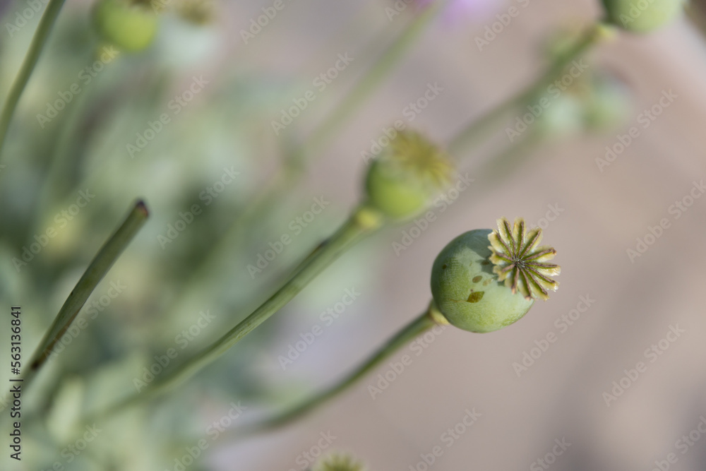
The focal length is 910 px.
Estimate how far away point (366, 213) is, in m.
0.291
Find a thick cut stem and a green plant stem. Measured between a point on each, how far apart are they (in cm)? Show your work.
Thick cut stem: pixel (87, 285), depth ~ 28.4 cm
Green plant stem: pixel (265, 308), depth ~ 30.0 cm
Offset in the image plane ~ 5.5 cm
Depth offset = 30.0 - 28.4 = 1.6 cm
Straight-line distance = sqrt(offset in the image plane**2 + depth offset**2) = sqrt(5.5**2 + 1.6**2) = 5.7 cm
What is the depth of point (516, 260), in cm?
31.3
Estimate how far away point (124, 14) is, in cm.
36.2
